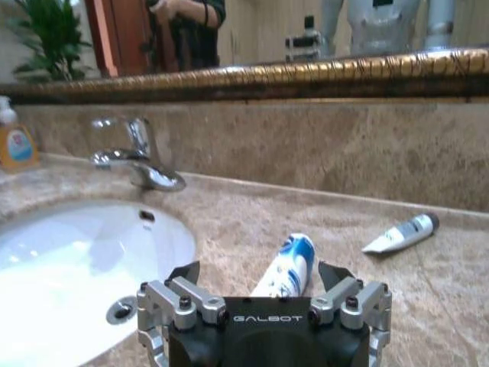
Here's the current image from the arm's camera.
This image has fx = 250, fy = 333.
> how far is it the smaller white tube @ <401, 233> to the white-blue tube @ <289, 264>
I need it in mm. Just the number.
169
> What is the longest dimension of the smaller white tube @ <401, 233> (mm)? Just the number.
108
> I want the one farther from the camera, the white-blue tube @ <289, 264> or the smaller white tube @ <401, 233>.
smaller white tube
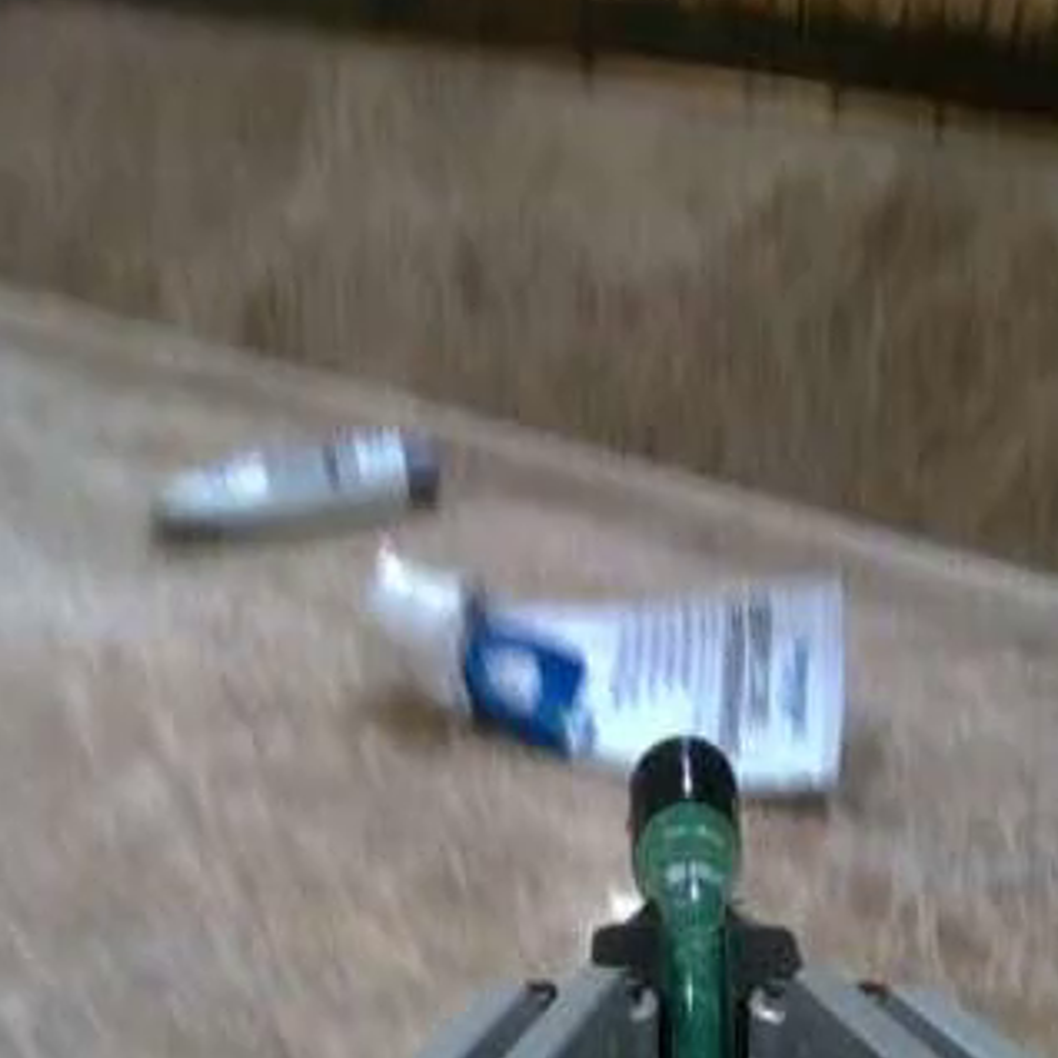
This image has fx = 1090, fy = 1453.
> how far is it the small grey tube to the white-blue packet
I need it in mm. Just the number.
175
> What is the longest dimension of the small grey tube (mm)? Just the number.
112
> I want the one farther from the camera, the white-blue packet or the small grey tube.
small grey tube
